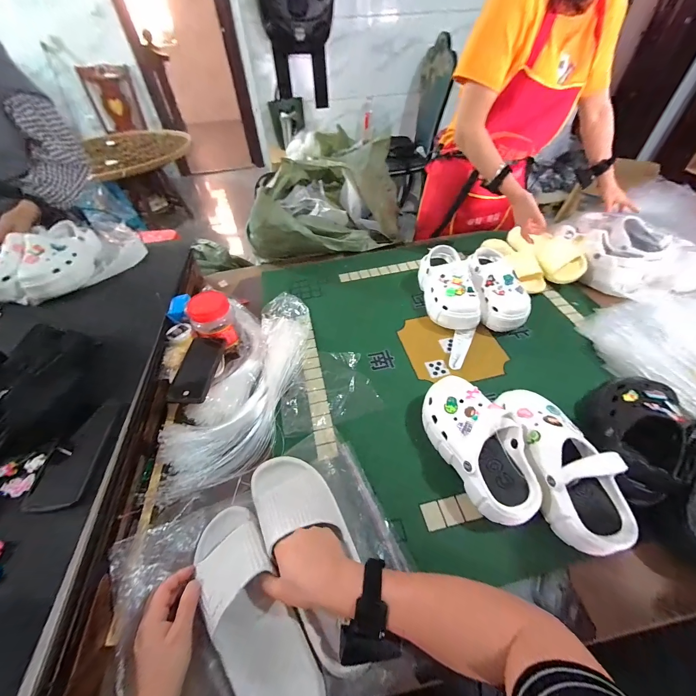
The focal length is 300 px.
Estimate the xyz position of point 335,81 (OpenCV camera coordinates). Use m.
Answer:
(-0.084, -1.837, 2.102)

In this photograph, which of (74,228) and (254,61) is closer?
(74,228)

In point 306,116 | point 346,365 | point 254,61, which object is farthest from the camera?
point 306,116

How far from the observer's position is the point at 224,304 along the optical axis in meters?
0.682

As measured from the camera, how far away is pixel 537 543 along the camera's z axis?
0.470 meters

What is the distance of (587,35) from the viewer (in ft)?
2.233

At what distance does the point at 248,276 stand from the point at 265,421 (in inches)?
21.20

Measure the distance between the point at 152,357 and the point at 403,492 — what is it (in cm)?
55.7

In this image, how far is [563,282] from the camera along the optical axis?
2.637 ft

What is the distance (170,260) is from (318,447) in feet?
2.543

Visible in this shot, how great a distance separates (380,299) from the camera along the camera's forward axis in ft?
2.774

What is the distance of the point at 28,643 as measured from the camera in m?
0.333

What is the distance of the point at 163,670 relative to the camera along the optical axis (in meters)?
0.345

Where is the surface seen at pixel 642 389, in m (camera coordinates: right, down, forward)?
(0.512, 0.073, 0.531)

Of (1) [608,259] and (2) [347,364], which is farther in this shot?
(1) [608,259]

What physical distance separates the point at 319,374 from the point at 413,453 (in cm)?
26.2

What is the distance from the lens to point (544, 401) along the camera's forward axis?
521 millimetres

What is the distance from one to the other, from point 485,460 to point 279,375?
42.7 centimetres

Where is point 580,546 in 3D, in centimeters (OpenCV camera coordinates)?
(32.8, 28.1, 43.0)

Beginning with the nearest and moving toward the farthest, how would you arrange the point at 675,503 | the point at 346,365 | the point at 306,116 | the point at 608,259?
the point at 675,503, the point at 346,365, the point at 608,259, the point at 306,116

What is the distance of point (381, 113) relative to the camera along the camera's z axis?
223.5 centimetres

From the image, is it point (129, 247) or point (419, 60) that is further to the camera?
point (419, 60)

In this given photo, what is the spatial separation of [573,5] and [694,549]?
0.997 metres
